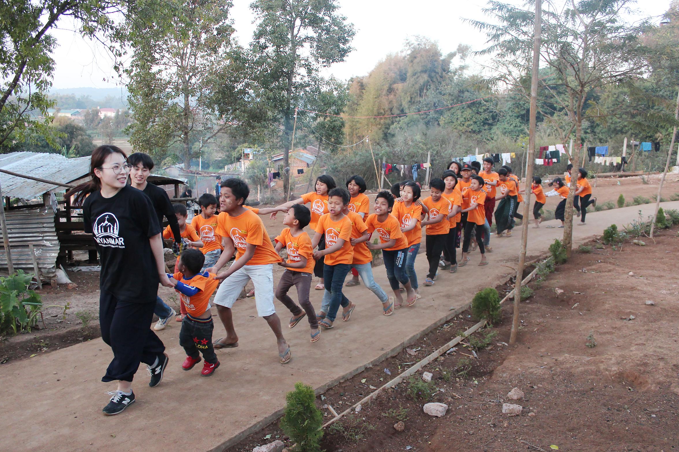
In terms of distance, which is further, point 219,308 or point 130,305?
point 219,308

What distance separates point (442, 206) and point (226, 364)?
370cm

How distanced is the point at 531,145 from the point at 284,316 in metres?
3.31

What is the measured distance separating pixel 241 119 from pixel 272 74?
2498 millimetres

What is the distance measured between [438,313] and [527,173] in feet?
6.61

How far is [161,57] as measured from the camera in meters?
17.3

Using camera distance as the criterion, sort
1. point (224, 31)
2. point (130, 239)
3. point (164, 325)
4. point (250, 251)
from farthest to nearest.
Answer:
1. point (224, 31)
2. point (164, 325)
3. point (250, 251)
4. point (130, 239)

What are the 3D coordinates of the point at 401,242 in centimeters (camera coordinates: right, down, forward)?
(74, 20, 559)

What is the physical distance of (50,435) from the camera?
3100mm

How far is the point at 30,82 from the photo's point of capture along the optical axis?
725 cm

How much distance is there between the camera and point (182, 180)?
463 inches

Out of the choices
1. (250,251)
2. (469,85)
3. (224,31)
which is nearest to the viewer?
(250,251)

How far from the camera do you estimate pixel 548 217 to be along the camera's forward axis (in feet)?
43.3

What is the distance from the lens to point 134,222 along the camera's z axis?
324 cm

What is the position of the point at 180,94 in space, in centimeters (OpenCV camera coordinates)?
(-610, -506, 1800)

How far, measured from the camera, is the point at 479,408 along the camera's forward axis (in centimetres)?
360

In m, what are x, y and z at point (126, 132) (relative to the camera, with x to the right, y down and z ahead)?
(-7.91, -3.47, 17.41)

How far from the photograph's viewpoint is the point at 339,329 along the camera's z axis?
203 inches

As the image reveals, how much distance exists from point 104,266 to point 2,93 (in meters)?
5.48

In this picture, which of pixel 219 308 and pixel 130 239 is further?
pixel 219 308

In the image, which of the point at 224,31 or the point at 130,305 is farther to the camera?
the point at 224,31

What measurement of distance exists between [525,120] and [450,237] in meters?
26.4

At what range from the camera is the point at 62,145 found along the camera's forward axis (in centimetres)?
3185
